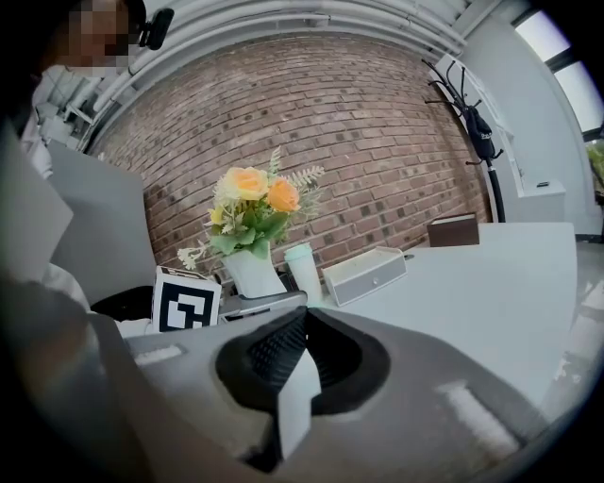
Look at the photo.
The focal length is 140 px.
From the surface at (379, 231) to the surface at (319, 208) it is thirty centimetres.
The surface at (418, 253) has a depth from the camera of fifty centimetres.
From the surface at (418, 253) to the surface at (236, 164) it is eighty-six centimetres.
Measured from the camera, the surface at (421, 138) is sixty centimetres away.
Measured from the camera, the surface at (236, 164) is fifty-five centimetres away.
